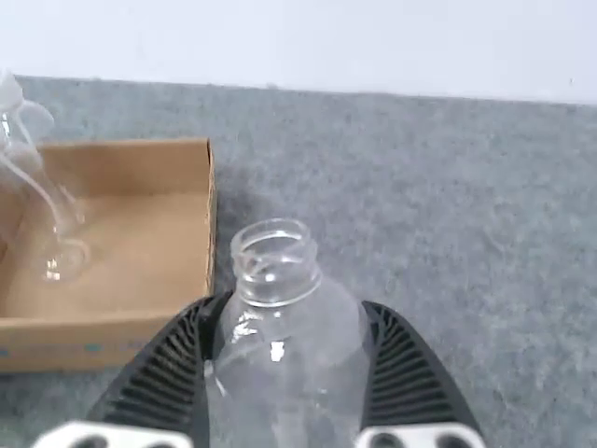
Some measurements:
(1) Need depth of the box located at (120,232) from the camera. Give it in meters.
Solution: Somewhere near 0.328 meters.
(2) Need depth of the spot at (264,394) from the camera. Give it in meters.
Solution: Somewhere near 0.109 meters.
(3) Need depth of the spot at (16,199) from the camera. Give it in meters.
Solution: Somewhere near 0.329 meters.
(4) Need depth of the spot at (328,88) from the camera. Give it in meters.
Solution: Somewhere near 0.491 meters.
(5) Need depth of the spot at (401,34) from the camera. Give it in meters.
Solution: Somewhere near 0.445 meters.
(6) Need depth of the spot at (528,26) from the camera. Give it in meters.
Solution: Somewhere near 0.437 meters.
